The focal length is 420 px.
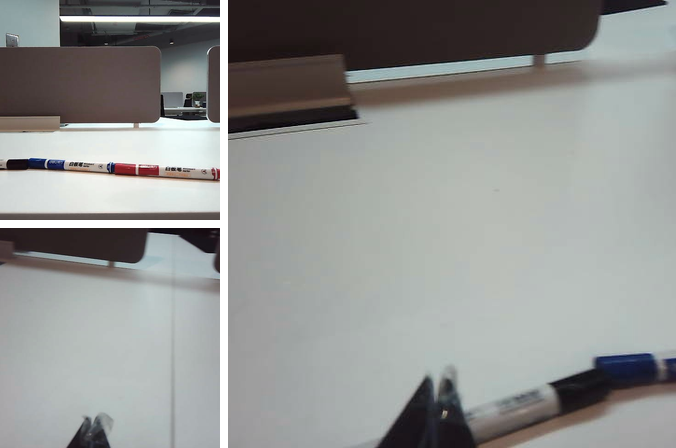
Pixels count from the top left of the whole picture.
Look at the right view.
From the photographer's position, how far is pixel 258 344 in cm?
26.3

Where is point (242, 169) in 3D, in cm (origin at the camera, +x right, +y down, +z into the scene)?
(-21.2, -5.5, 44.6)

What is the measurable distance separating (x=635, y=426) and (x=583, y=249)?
0.141 metres

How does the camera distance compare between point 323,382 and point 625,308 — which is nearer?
point 323,382

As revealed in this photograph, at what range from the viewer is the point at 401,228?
35.5cm

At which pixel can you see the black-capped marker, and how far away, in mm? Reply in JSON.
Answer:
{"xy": [529, 406], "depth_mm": 208}

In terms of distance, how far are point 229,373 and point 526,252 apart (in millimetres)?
207

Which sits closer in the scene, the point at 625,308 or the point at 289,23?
the point at 625,308

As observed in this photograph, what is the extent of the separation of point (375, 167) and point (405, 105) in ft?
0.590

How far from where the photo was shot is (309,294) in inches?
11.64

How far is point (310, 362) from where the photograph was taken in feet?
0.822

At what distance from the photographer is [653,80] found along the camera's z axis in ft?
2.108

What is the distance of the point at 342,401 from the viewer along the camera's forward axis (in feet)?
0.753

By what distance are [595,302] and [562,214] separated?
0.106m

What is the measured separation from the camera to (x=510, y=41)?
2.182 ft

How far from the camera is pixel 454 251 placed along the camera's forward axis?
32.7cm

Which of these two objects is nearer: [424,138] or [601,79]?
[424,138]

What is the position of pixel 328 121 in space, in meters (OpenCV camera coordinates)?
(-0.154, -0.128, 0.542)
